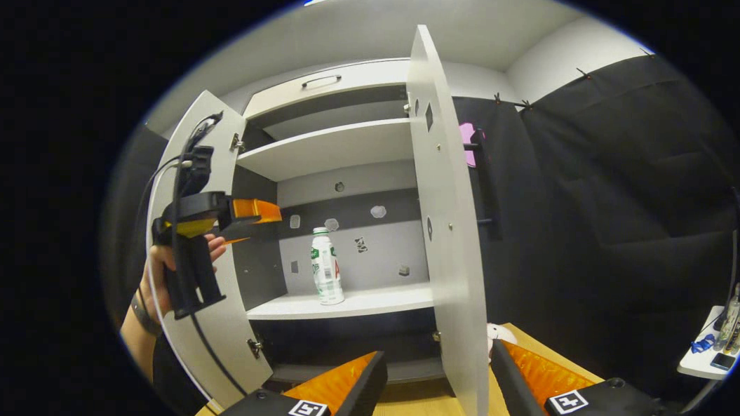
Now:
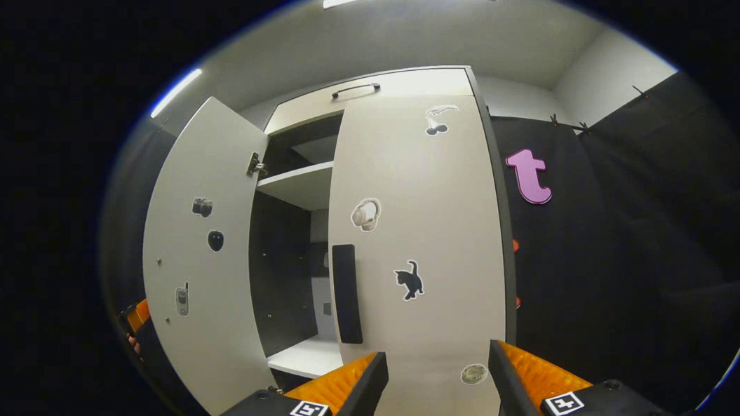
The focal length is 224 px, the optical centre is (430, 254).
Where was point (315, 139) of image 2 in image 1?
[283, 121]
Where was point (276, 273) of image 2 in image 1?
[251, 236]
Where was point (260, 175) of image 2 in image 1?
[239, 151]
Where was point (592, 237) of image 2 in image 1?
[530, 197]
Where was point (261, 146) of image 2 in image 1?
[241, 128]
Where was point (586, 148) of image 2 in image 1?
[526, 121]
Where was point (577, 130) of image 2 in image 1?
[519, 107]
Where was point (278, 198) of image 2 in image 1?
[251, 170]
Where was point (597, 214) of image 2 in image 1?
[534, 177]
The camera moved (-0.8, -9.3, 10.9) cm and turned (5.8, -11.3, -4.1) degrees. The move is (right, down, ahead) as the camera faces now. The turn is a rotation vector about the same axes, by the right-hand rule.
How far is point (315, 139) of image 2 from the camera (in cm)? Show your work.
In image 1: (283, 121)
Lens distortion: too large to triangulate
Depth: about 45.3 cm
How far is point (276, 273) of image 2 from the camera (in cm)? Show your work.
In image 1: (251, 236)
Lens distortion: too large to triangulate
Depth: about 46.7 cm
